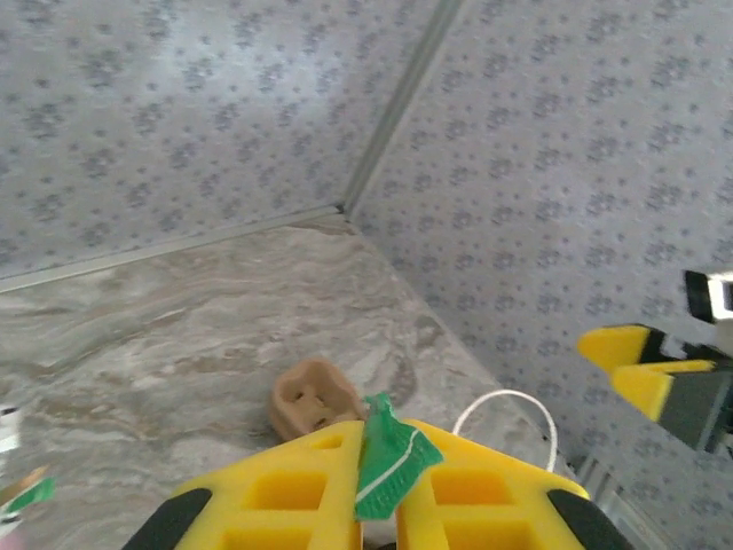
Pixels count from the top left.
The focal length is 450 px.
1. In three-dimensional space, how far apart are the surface at (665, 173) and the surface at (613, 55) in centimetres?
19.2
2. Can you tell if the surface at (542, 295) is more than 100 centimeters away from the camera? (Y/N)
N.
3. camera to the surface at (665, 173) distance pls
Measure in centimetres.
65.6
4. Camera-to-surface at (619, 167) range in centimetres?
69.4
